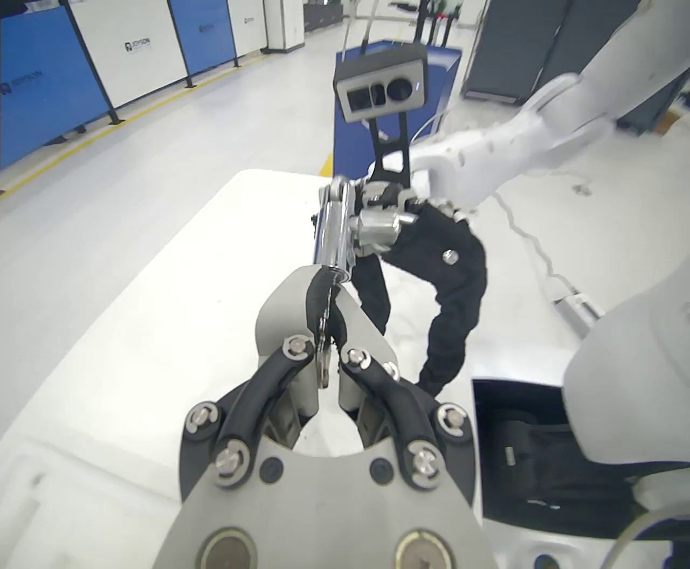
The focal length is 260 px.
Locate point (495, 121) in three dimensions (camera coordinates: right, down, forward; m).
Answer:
(1.800, -1.818, 2.679)

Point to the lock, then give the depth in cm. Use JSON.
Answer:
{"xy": [336, 231], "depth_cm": 11.2}

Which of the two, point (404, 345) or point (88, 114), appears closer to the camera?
point (404, 345)

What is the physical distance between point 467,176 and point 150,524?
50.9 centimetres

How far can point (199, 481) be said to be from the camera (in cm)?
5.5

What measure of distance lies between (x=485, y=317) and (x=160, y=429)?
1257 millimetres

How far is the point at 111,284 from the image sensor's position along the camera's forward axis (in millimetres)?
1247

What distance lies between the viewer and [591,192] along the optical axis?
1.894 meters

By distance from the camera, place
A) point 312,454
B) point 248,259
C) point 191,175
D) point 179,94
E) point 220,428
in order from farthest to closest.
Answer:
point 179,94 → point 191,175 → point 248,259 → point 312,454 → point 220,428

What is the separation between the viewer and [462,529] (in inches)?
1.88

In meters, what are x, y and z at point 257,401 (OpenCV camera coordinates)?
(-0.021, 0.032, 0.073)

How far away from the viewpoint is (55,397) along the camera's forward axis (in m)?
0.326

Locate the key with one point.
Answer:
[324, 362]

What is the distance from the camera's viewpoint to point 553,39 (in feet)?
7.838

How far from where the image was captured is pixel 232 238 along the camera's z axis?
54.9 cm

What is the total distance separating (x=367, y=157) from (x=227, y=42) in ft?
15.228

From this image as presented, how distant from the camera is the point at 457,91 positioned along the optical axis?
10.918 ft

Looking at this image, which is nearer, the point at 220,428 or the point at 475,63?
the point at 220,428

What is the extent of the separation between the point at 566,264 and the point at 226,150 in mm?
2624
